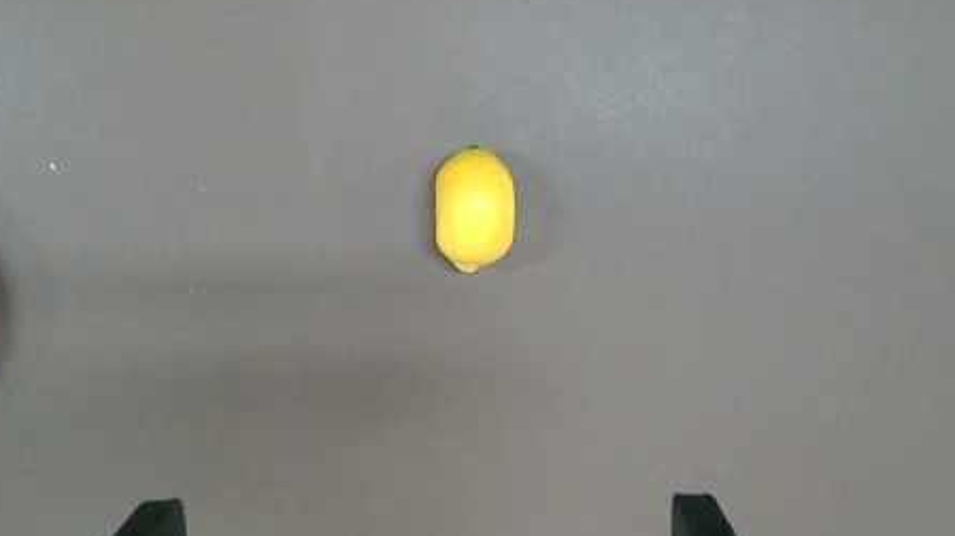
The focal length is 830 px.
I'm the arm. In my wrist camera, how far is the lemon above or below where I'm pointing, in mm? Reply in plain English.
Estimate: 25 mm up.
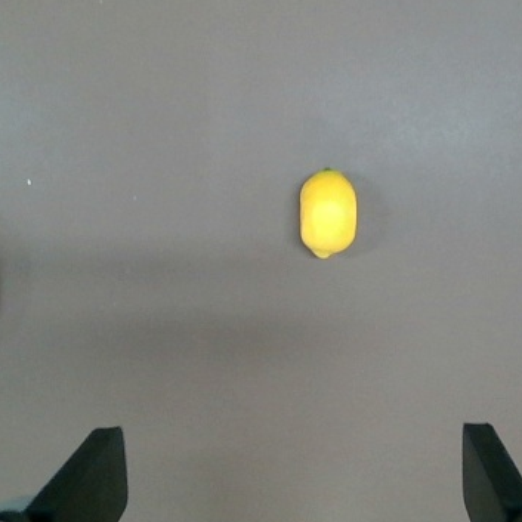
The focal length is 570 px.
I'm the arm. In my wrist camera, how far is the lemon above or below where I'm pointing, in mm? Reply in plain English.
Estimate: 41 mm up.
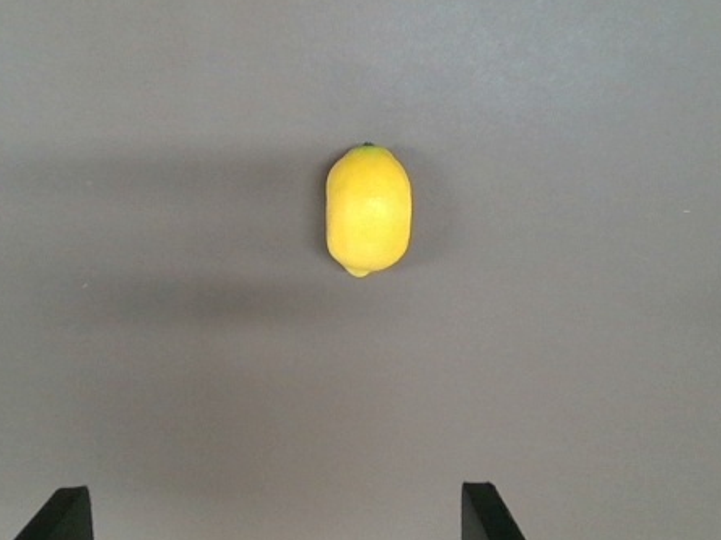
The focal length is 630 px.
I'm the arm. In my wrist camera, how far is the lemon above or below where I'm pointing, in mm? Reply in plain English.
Estimate: 82 mm up.
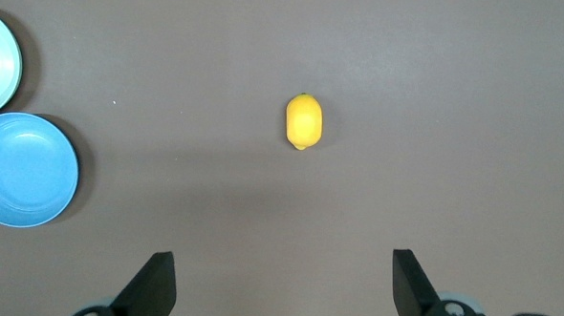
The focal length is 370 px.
I'm the arm. In my wrist camera, how far is the lemon above or below where I'm pointing, in mm? Reply in plain English.
Estimate: 25 mm up.
